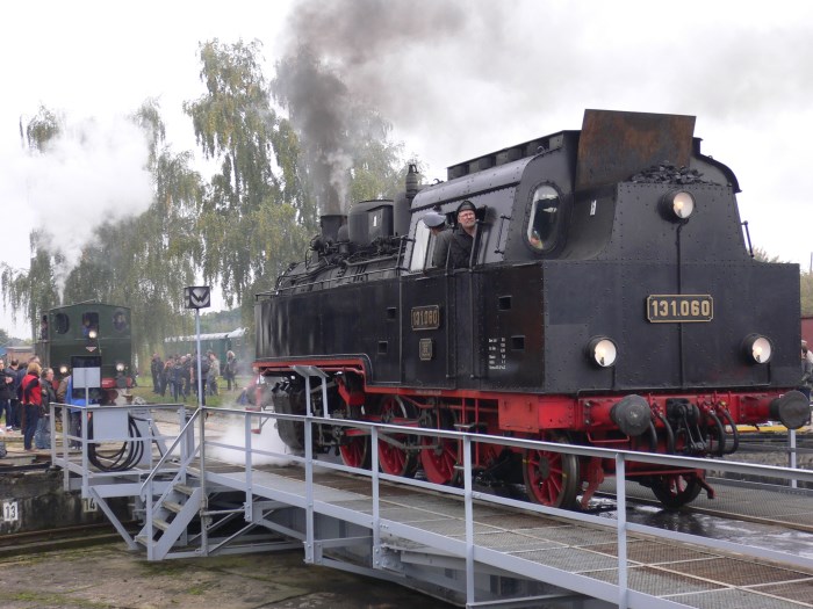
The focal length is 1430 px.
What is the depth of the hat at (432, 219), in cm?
1569.1
